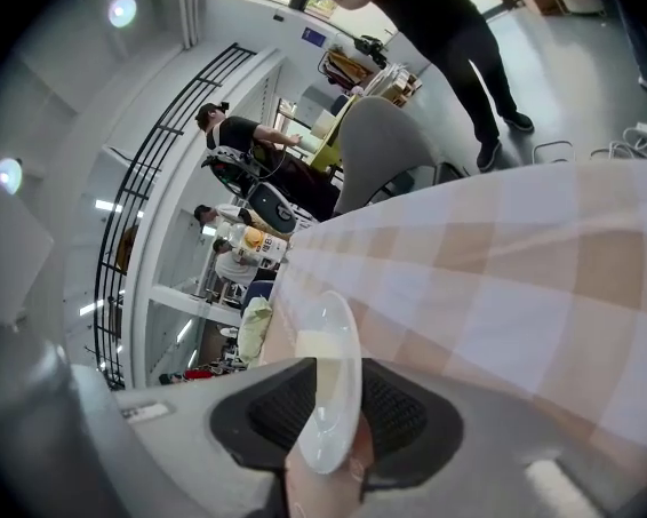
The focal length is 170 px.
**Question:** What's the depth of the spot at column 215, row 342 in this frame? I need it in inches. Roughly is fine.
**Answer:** 141

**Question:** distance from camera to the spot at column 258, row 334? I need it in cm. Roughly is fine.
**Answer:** 42

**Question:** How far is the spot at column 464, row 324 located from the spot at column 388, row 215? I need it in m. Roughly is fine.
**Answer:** 0.12

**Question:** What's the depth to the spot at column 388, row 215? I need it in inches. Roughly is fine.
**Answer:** 6

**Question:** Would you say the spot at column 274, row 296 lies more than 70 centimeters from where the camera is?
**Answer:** nope

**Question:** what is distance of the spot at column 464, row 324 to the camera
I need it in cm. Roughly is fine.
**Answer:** 7

